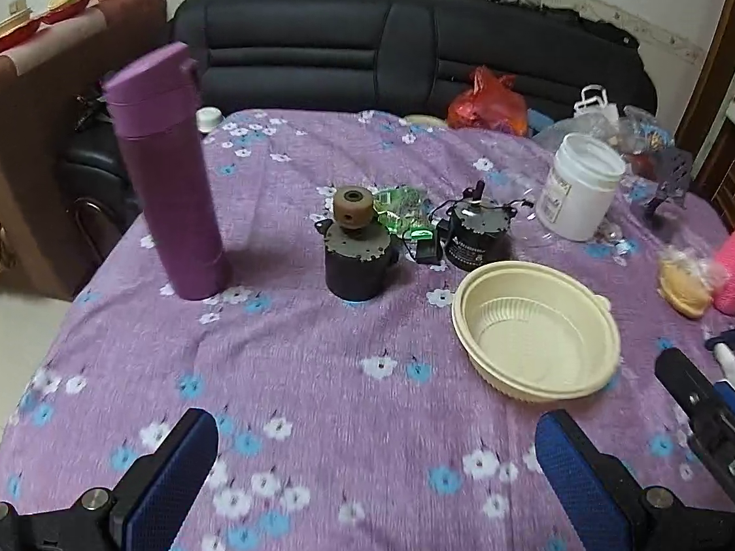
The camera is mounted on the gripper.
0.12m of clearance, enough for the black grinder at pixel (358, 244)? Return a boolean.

true

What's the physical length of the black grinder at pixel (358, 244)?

0.101m

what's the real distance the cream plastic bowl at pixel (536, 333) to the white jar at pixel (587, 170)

0.186m

